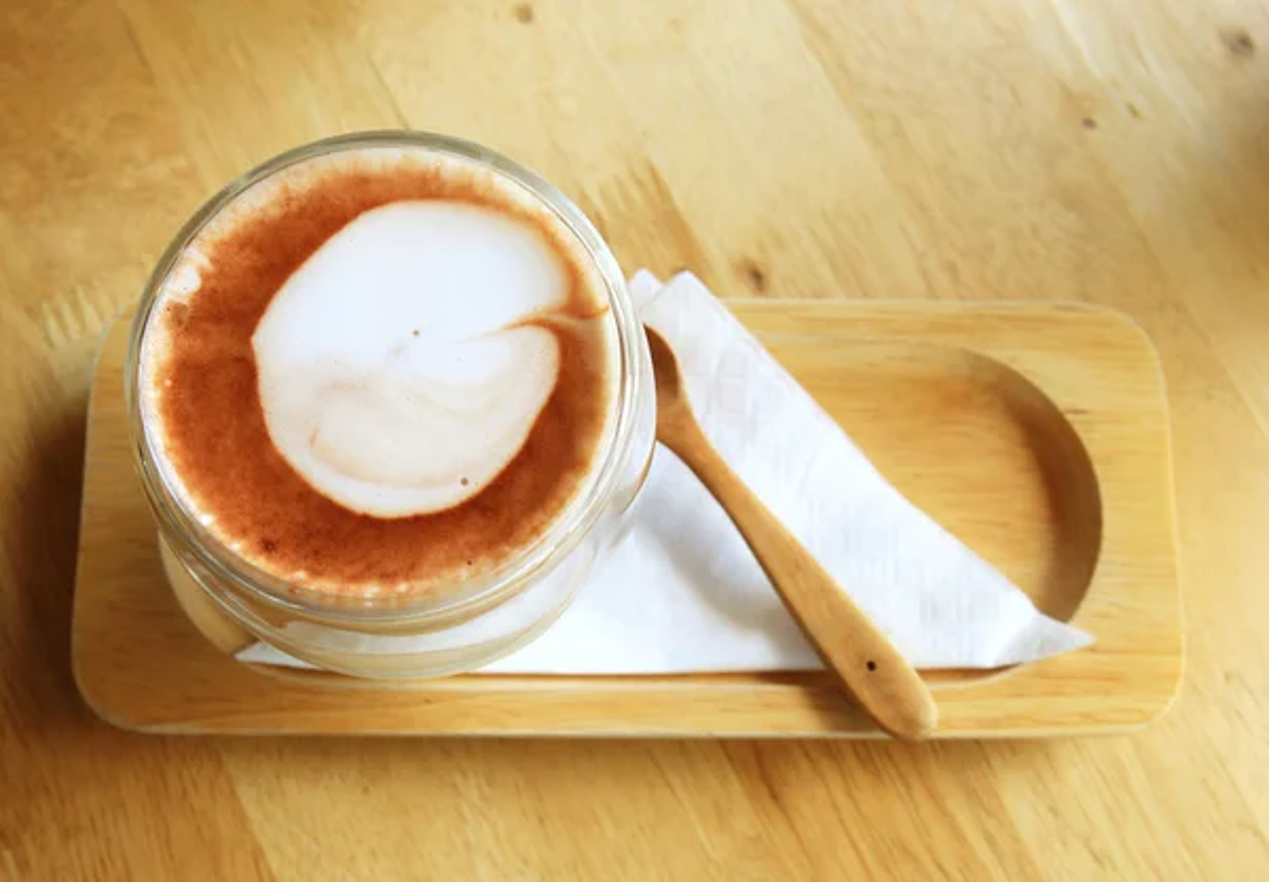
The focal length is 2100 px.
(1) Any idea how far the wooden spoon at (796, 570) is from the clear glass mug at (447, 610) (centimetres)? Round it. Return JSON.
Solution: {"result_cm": 7}
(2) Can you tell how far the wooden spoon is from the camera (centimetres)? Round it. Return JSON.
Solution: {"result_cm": 41}
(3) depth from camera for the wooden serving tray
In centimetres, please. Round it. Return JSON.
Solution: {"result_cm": 43}
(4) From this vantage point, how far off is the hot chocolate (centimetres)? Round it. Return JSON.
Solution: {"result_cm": 38}
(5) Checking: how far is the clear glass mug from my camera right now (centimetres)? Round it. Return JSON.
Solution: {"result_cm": 37}
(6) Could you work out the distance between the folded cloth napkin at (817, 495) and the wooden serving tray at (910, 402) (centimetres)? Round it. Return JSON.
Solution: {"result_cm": 3}
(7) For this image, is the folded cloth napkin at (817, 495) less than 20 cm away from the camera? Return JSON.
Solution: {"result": false}
